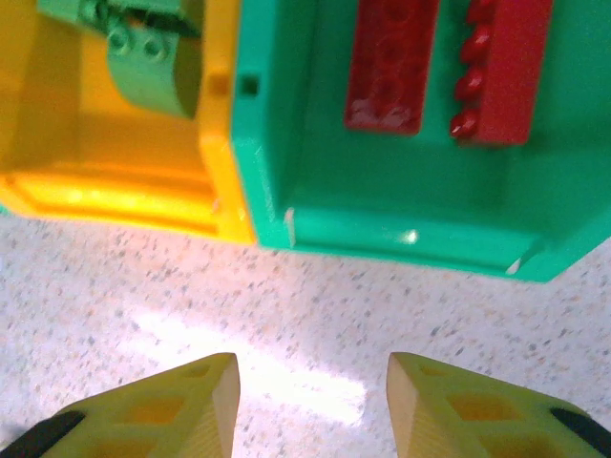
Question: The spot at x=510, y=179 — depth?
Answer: approximately 16.6cm

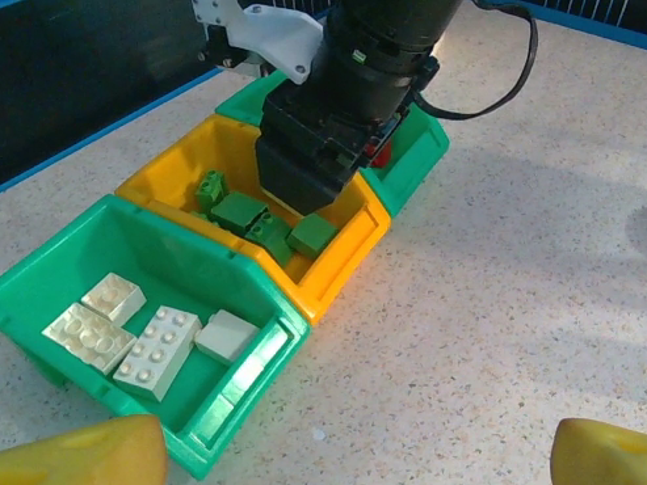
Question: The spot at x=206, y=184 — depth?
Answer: approximately 44.7cm

